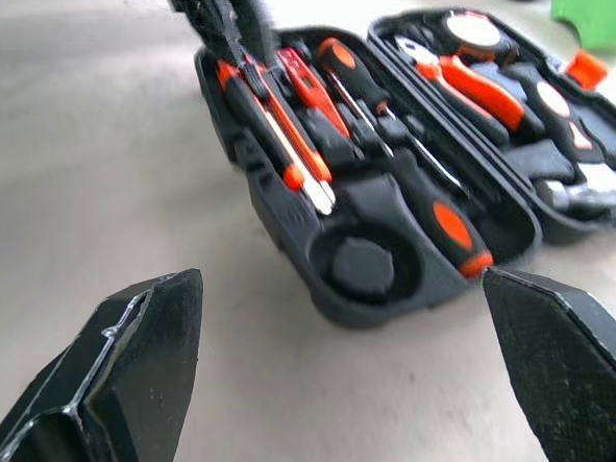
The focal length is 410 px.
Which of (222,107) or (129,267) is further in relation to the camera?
(222,107)

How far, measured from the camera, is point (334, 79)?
0.985ft

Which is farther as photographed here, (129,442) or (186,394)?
(186,394)

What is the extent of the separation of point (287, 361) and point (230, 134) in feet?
0.456

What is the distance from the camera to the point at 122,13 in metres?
0.368

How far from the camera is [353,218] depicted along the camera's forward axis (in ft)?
0.765

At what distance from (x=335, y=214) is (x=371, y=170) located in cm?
4.8

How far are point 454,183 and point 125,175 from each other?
0.205 metres

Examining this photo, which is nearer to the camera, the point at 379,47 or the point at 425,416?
the point at 425,416

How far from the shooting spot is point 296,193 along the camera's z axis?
0.234 metres

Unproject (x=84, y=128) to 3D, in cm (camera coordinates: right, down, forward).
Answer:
(-15.3, -7.0, 27.7)

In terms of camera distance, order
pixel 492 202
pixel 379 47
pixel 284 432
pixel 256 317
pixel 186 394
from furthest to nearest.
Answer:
1. pixel 379 47
2. pixel 492 202
3. pixel 256 317
4. pixel 284 432
5. pixel 186 394

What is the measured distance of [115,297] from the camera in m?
0.074

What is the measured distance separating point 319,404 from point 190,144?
187mm

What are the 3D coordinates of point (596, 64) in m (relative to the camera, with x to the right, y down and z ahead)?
(0.216, -0.125, 0.314)

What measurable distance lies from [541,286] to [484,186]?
0.620ft

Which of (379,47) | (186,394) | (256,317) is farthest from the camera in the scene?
(379,47)

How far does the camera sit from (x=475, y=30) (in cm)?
33.8

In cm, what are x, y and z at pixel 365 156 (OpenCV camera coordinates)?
(3.7, -4.8, 26.7)

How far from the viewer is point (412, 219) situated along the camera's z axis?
0.231 m

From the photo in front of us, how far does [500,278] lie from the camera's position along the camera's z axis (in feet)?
0.306

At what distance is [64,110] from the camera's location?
28.6cm

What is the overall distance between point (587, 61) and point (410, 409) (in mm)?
296
